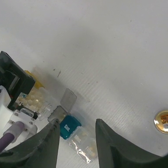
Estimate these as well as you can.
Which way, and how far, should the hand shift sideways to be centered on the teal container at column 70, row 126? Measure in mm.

15 millimeters left

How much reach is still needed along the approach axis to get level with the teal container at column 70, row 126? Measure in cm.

approx. 8.0 centimeters

